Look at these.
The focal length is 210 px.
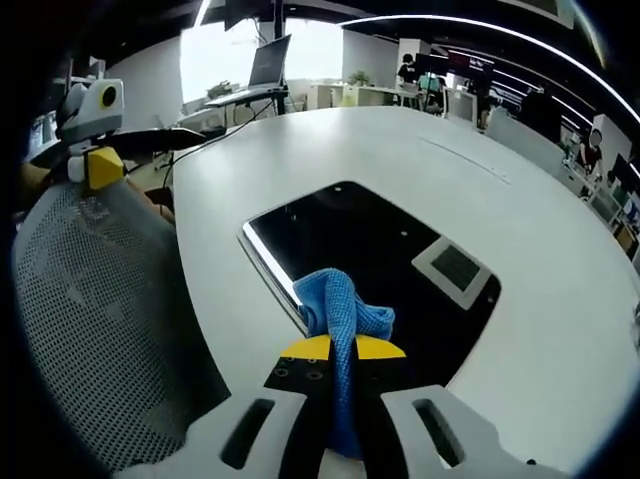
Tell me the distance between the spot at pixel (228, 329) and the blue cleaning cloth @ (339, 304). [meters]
About 0.089 meters
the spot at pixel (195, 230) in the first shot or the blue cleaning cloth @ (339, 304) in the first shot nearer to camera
The blue cleaning cloth @ (339, 304) in the first shot
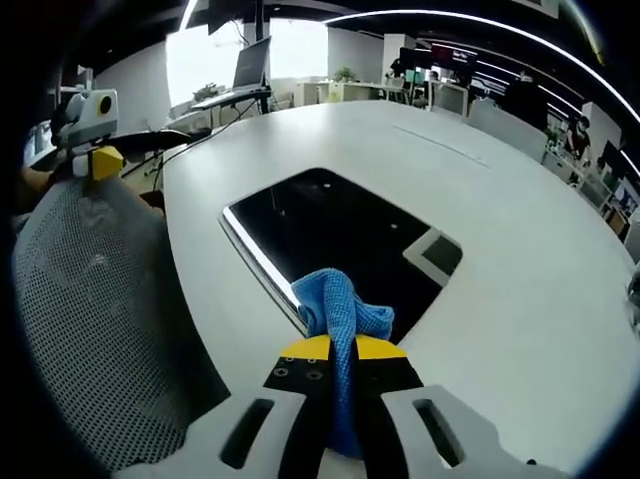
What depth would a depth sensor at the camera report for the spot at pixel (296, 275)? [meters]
About 0.163 meters
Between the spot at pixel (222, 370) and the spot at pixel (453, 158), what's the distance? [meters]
About 0.510 meters
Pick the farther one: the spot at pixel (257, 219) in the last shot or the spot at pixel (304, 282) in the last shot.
The spot at pixel (257, 219) in the last shot
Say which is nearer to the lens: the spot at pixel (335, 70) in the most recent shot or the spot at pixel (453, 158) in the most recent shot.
The spot at pixel (453, 158) in the most recent shot
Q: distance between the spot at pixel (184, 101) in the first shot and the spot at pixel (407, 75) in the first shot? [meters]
About 4.436 meters
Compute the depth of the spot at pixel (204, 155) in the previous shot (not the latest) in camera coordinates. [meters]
About 0.401 meters
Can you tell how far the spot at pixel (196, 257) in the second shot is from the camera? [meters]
About 0.180 meters
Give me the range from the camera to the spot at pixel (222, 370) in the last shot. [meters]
About 0.110 meters
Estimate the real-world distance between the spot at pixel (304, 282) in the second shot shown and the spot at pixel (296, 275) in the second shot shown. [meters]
About 0.036 meters
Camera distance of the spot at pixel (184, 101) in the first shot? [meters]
About 2.383 meters
